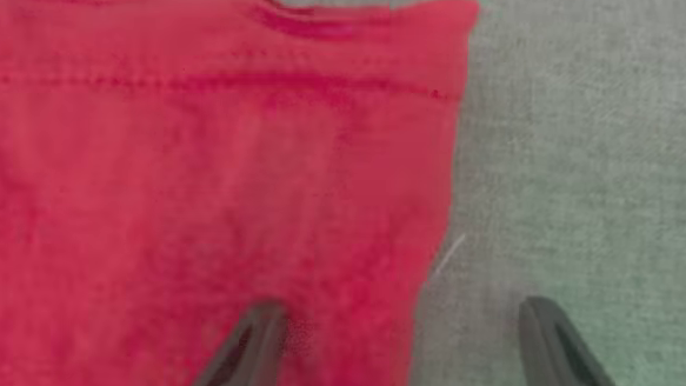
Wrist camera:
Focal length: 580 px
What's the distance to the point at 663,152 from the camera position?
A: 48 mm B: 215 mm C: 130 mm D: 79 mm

C: 130 mm

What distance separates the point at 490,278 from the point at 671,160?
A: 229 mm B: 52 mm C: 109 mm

B: 52 mm

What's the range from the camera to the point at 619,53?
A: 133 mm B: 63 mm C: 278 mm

A: 133 mm

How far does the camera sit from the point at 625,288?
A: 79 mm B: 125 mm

B: 125 mm

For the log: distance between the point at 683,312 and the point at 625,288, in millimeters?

14 mm

